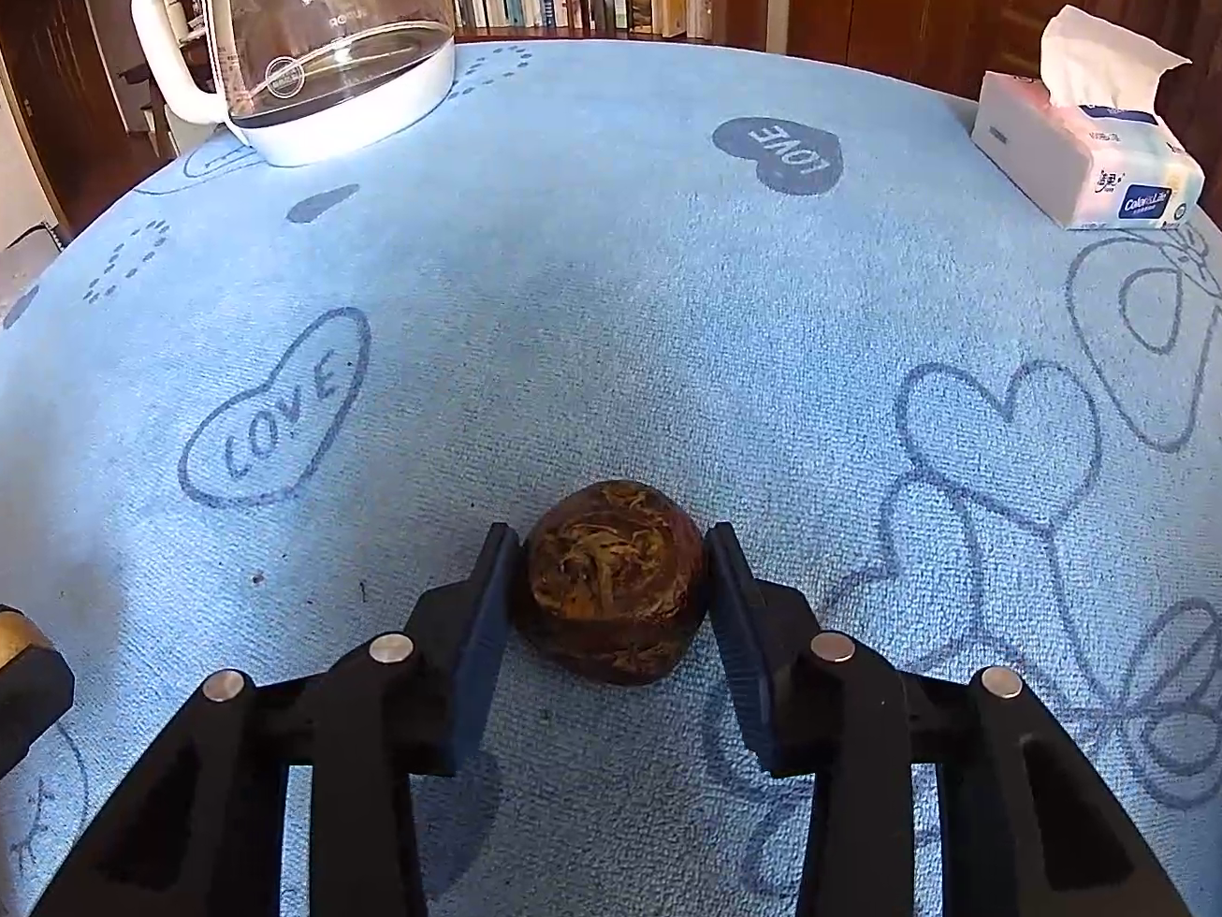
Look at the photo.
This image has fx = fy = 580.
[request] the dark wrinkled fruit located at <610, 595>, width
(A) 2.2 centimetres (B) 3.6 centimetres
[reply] B
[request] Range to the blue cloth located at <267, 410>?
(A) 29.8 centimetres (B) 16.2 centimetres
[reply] B
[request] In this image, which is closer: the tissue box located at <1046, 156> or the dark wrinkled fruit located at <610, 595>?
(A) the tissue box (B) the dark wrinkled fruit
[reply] B
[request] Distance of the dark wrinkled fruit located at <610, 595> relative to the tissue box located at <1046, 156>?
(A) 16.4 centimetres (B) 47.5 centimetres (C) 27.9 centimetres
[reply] C
